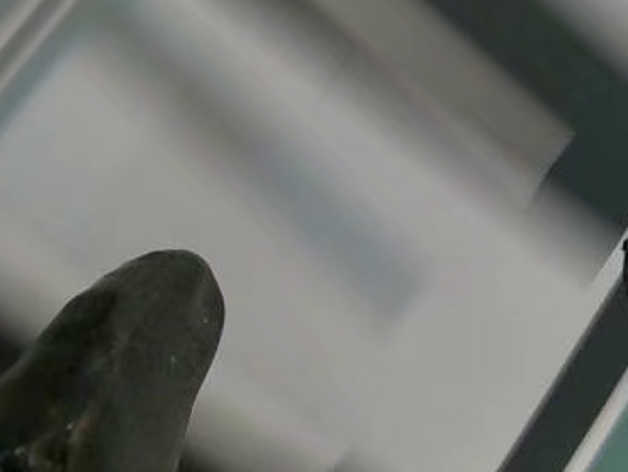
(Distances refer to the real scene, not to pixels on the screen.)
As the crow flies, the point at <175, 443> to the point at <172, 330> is 2 cm.
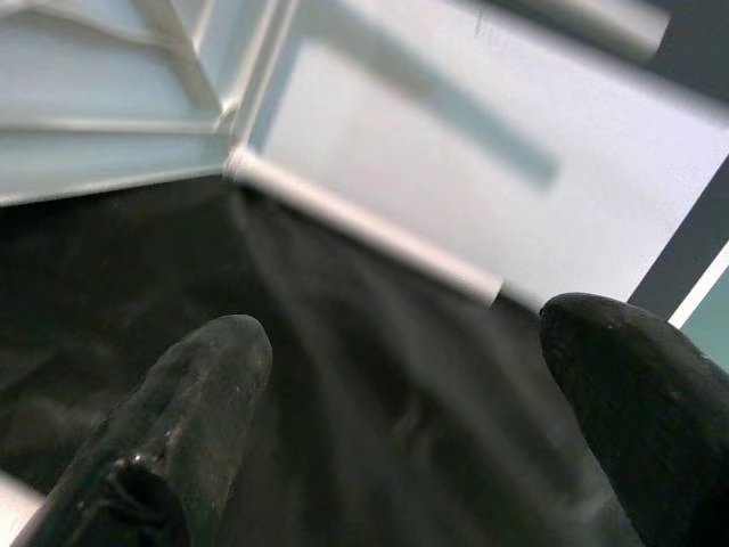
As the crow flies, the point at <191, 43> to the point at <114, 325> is 28 cm.
